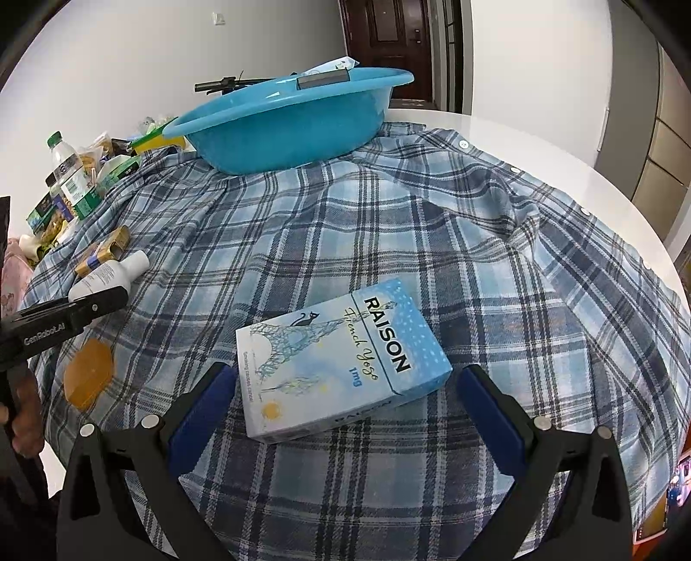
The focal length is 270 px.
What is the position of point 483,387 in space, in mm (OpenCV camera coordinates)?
(52, 37, 84)

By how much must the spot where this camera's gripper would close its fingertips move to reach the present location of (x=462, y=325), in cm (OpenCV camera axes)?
(6.2, -1.7, 0.1)

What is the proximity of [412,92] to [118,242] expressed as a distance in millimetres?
4238

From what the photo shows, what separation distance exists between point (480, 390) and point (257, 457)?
0.10 metres

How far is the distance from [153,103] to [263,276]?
1.07 metres

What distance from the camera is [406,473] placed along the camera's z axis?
9.2 centimetres

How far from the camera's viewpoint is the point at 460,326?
13.0 cm

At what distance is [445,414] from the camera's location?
104 millimetres

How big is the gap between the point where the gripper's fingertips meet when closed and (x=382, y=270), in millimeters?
65

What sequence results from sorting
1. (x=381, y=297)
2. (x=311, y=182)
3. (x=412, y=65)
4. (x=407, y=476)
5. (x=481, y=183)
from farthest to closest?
(x=412, y=65) > (x=311, y=182) > (x=481, y=183) > (x=381, y=297) > (x=407, y=476)

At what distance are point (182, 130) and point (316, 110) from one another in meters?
0.13

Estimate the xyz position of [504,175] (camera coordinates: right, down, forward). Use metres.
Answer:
(0.181, -0.127, 0.240)

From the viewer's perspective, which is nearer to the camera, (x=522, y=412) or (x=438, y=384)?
(x=522, y=412)

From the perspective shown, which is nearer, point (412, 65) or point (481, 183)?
point (481, 183)

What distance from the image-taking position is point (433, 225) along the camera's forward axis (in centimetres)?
18.3

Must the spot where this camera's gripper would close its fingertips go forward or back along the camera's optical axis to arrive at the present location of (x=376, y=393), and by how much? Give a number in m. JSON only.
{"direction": "back", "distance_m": 0.033}

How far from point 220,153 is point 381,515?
332 mm

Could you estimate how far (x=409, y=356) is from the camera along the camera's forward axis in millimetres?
104

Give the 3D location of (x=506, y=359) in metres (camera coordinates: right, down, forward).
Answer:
(0.084, 0.037, 0.116)

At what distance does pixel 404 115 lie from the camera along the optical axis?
41.2 cm

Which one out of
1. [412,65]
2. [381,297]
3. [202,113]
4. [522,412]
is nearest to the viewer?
[522,412]

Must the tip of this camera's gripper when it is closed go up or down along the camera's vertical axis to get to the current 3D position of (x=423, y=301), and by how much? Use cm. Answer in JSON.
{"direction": "up", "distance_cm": 2.9}

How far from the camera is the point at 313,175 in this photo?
244mm

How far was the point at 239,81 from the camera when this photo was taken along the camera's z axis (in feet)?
2.24

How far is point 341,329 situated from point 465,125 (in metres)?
0.44

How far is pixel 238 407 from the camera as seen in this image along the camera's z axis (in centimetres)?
11.8

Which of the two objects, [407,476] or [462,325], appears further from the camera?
[462,325]
